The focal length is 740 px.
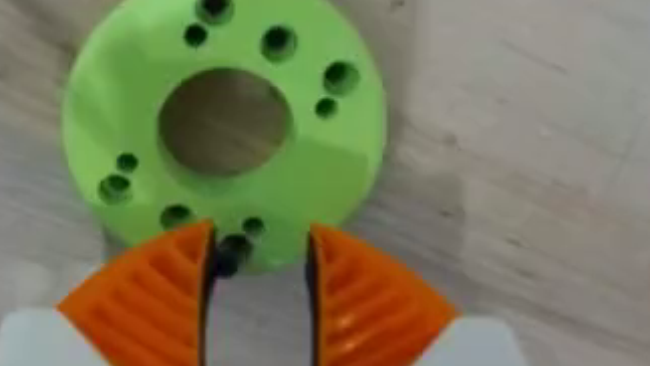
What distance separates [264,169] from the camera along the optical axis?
21.2 centimetres

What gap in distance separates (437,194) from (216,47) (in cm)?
8.7

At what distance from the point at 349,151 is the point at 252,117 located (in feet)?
0.10

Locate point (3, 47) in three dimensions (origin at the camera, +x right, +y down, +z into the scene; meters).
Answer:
(-0.091, -0.039, 0.200)

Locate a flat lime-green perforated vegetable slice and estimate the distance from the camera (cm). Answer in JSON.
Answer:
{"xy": [224, 117], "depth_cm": 21.5}

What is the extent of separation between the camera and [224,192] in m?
0.21

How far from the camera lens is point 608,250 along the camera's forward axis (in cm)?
25.0

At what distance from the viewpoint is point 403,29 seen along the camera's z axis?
214 millimetres

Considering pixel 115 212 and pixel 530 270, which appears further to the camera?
pixel 530 270

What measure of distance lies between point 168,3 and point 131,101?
0.090 ft

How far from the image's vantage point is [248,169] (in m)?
0.22

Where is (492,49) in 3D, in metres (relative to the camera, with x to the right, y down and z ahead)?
(0.047, -0.039, 0.220)

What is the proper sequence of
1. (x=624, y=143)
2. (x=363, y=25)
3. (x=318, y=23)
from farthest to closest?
(x=624, y=143) → (x=363, y=25) → (x=318, y=23)

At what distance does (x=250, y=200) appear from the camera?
0.679 ft

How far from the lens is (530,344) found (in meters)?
0.26

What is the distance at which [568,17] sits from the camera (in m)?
0.22

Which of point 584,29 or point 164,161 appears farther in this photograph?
point 584,29
